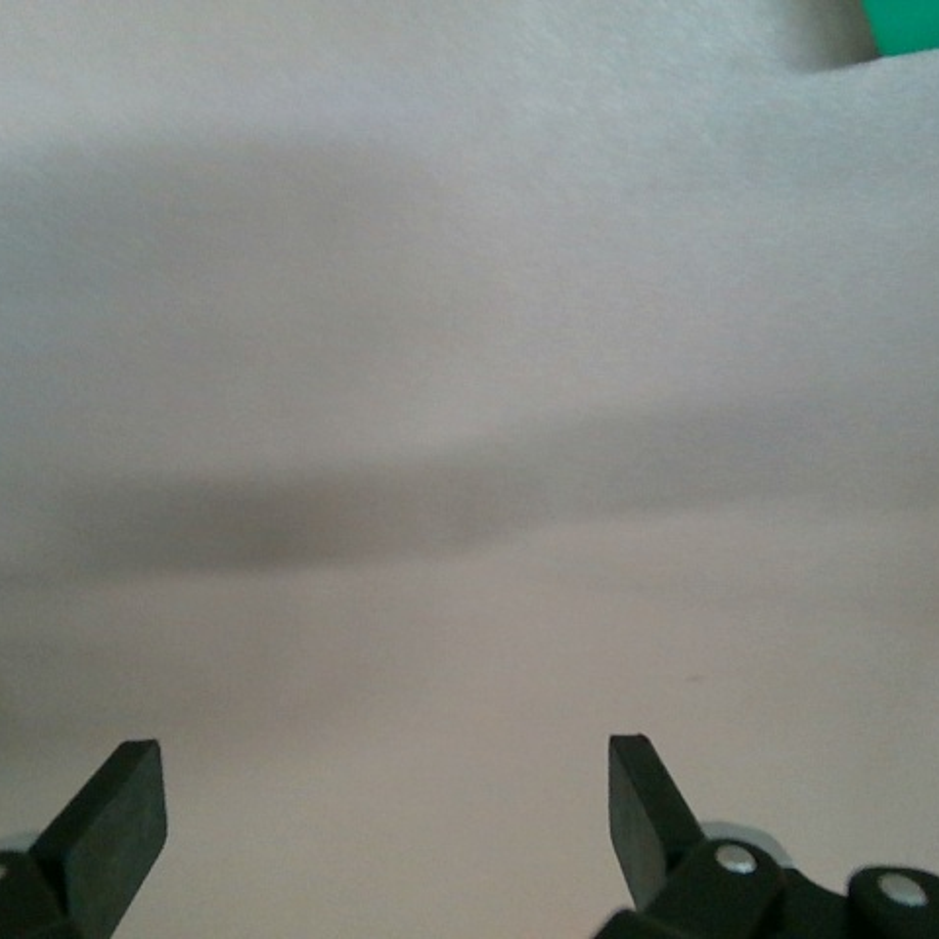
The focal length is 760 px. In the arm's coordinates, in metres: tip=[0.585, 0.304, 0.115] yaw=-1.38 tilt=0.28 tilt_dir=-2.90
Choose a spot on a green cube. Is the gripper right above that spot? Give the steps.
Green cube: at (934, 30)
Going straight down, the gripper lands at: (397, 517)
Error right in the image ≈ 0.138 m
Error up in the image ≈ 0.145 m
Image right, in the arm's axes = (cos(yaw), sin(yaw)) = (cos(-1.38), sin(-1.38)) = (0.190, -0.982)
Image up, in the arm's axes = (-sin(yaw), cos(yaw)) = (0.982, 0.190)
Move = error right × image right + error up × image up = 0.138 × (0.190, -0.982) + 0.145 × (0.982, 0.190) = (0.169, -0.108) m
New position = tip + move = (0.585, 0.304) + (0.169, -0.108) = (0.754, 0.196) m
Distance to move = √(0.169² + (-0.108)²) = 0.201 m
Lined up (within 0.02 m)? 0.201 ≥ 0.02, so no
